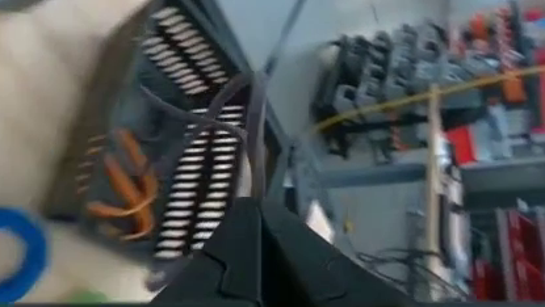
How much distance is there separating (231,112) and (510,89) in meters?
2.368

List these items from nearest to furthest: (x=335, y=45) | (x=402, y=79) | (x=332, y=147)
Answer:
(x=402, y=79), (x=332, y=147), (x=335, y=45)

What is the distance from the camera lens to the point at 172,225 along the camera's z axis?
277mm

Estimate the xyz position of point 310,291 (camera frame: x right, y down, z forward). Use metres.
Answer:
(0.005, 0.021, 0.066)

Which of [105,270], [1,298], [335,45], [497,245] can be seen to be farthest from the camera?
[497,245]

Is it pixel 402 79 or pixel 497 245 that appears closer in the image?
pixel 402 79

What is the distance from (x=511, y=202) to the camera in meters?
3.992

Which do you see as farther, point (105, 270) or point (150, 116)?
point (150, 116)

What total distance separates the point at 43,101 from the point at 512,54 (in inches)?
106.63

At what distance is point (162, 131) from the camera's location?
293 millimetres

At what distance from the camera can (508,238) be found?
12.189 feet

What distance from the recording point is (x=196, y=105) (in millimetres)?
322

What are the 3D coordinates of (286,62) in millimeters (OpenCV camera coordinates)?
(77, -539, 2529)

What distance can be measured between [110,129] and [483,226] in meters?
4.153

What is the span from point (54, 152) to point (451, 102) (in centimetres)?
222.7

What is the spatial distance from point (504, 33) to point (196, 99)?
2823mm

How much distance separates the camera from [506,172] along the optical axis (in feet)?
14.225

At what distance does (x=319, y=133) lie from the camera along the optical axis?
9.121 feet

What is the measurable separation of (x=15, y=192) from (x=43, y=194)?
1.6 cm

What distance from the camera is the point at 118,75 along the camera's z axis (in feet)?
0.725

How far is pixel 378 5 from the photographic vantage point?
3905 millimetres

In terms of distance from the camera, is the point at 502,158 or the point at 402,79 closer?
the point at 502,158

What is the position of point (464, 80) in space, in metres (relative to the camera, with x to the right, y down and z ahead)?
(1.040, -0.402, 2.459)
